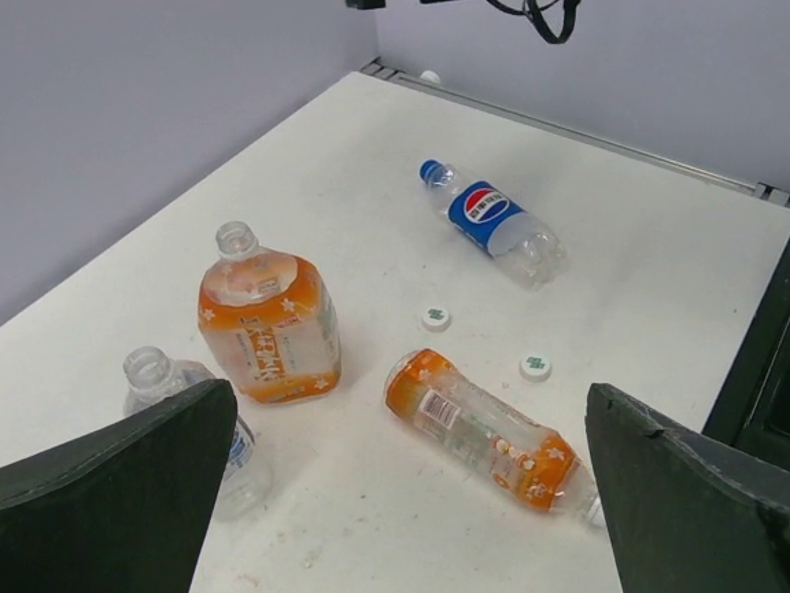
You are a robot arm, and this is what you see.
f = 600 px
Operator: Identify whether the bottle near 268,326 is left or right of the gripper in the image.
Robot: My answer: left.
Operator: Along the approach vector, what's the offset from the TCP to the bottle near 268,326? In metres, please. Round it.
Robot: 0.23 metres forward.
